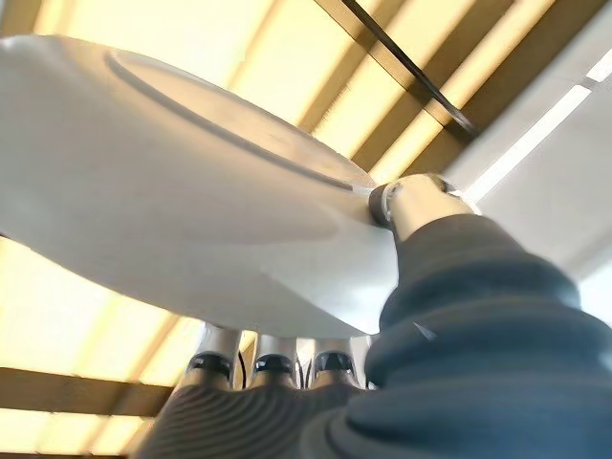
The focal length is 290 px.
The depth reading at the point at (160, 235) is 0.068 metres.
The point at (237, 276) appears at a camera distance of 0.073 metres.
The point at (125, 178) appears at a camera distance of 0.067 metres.
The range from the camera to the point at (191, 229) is 0.070 metres.
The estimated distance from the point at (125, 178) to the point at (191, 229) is 0.018 metres.
